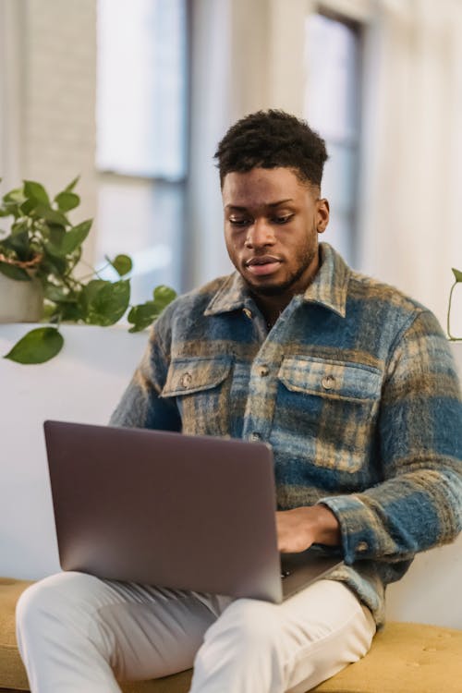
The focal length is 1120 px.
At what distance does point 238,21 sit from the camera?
5000 millimetres

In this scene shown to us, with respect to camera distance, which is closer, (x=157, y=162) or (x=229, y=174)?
(x=229, y=174)

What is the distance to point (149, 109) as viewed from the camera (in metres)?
4.83

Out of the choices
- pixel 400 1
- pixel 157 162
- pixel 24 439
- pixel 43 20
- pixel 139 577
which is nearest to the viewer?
pixel 139 577

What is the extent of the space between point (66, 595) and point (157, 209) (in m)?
3.53

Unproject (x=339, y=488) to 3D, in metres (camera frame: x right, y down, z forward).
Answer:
(0.17, 0.22, 1.73)

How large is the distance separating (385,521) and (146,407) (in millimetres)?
523

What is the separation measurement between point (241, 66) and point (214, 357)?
11.1 feet

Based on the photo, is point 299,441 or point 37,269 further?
point 37,269

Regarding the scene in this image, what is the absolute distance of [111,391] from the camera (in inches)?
86.6

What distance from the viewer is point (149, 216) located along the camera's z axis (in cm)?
493

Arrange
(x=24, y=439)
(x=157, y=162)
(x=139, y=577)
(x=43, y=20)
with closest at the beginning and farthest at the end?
(x=139, y=577), (x=24, y=439), (x=43, y=20), (x=157, y=162)

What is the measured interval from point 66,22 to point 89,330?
2.27 m

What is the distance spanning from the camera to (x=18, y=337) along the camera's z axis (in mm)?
2287

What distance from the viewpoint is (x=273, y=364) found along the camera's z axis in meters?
1.78

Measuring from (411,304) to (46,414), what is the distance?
843 millimetres

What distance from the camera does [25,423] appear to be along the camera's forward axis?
89.0 inches

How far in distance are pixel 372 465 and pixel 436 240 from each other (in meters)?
4.59

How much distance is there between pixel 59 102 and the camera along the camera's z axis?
13.5 feet

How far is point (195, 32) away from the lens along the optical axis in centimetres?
502

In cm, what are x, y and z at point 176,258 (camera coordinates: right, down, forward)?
(-25, -40, 509)

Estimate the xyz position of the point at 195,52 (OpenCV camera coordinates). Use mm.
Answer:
(-159, -1314, 5008)

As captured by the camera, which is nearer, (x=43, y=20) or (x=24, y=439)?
(x=24, y=439)
